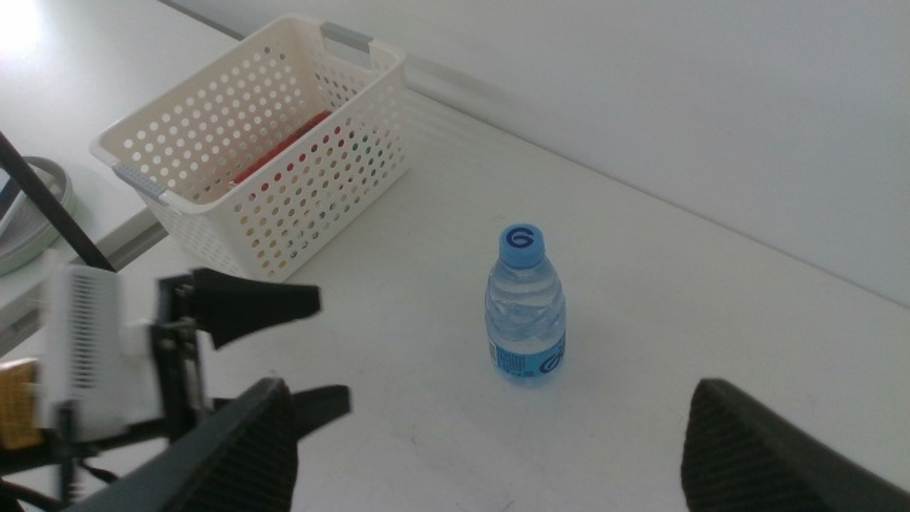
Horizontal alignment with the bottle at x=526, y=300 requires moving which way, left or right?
Hmm, right.
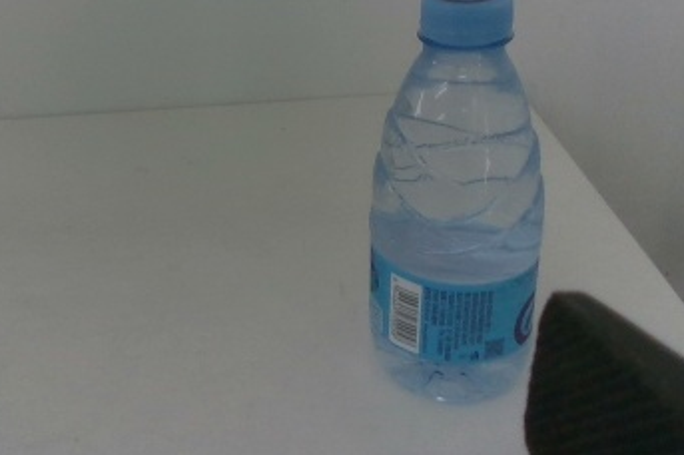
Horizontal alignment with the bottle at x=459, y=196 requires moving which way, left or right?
Hmm, right.
